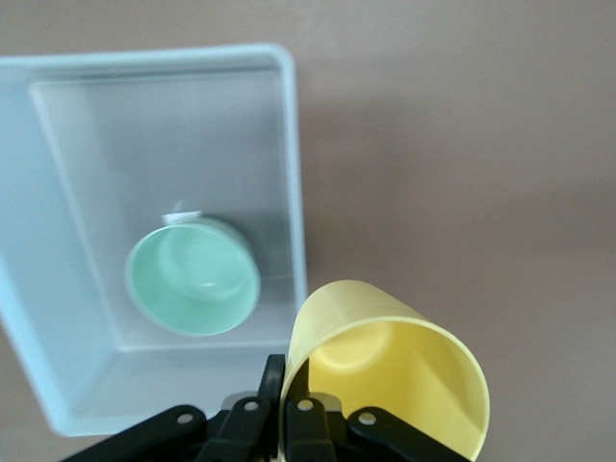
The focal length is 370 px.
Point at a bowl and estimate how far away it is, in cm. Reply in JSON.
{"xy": [192, 277], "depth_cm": 39.7}
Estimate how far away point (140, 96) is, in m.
0.320
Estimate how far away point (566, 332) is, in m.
0.445
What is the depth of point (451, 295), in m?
0.419
